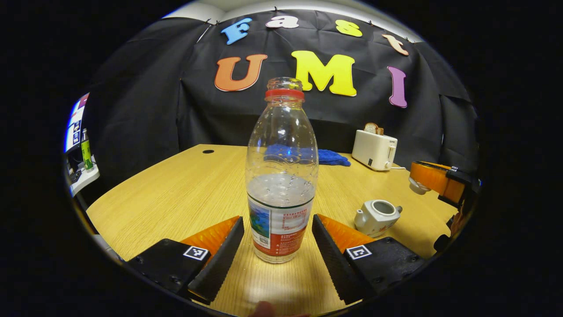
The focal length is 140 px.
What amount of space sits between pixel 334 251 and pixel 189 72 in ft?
3.396

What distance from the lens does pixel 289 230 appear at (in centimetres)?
10.5

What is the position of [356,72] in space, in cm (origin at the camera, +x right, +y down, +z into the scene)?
(40.2, -53.6, 51.6)

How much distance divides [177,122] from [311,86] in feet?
2.519

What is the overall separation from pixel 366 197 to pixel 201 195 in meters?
0.368

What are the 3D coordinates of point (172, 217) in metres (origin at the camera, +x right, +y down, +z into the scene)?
(-0.184, 0.107, 0.168)

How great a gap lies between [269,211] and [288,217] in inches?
0.63

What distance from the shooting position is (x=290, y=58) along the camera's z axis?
0.536 metres

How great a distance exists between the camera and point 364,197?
28.2 cm

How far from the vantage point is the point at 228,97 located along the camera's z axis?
62.0 centimetres

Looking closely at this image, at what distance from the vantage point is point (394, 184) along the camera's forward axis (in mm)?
353

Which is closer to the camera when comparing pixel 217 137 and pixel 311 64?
pixel 311 64

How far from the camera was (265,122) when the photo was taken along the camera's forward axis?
92 millimetres

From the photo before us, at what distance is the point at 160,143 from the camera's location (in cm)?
55.6

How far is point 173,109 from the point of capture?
58.1 cm

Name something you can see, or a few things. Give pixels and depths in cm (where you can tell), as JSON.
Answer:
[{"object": "table", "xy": [176, 198], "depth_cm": 22.0}, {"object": "upright water bottle", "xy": [282, 176]}]

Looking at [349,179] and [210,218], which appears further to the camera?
[349,179]

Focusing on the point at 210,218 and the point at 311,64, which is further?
the point at 311,64
